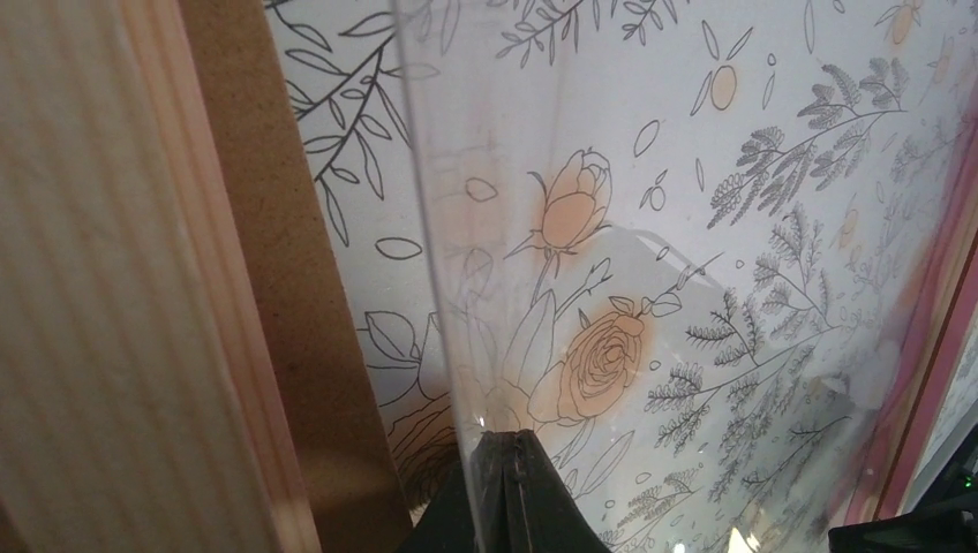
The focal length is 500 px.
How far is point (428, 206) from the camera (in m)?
0.075
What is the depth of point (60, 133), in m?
0.044
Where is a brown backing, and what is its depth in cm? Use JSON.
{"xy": [324, 385], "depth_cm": 6.9}
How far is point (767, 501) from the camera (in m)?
0.209
